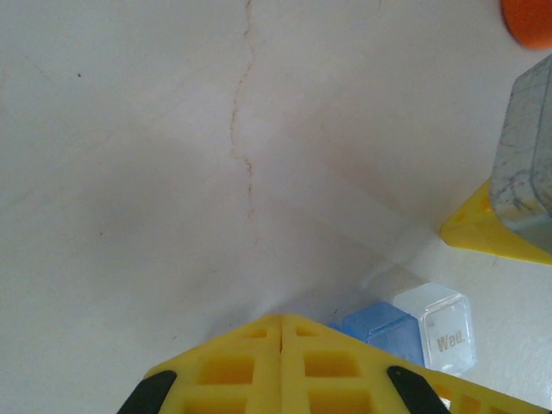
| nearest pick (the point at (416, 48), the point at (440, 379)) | The point at (440, 379). |
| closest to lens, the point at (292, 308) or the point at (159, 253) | The point at (159, 253). |
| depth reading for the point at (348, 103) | 148 millimetres. |
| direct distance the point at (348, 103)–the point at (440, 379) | 113 millimetres. |
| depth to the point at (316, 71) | 142 millimetres. |
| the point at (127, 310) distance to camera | 128 millimetres. |
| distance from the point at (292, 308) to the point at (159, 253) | 62 millimetres. |
